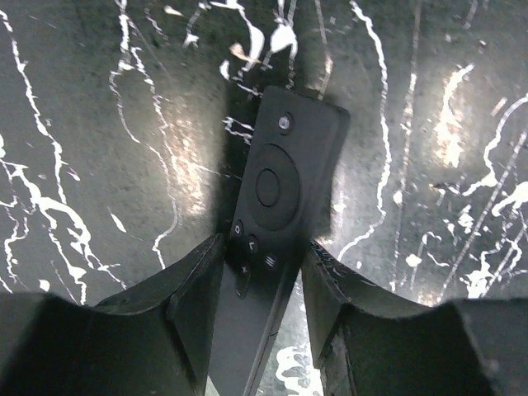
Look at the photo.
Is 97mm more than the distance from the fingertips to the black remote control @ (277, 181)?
Yes
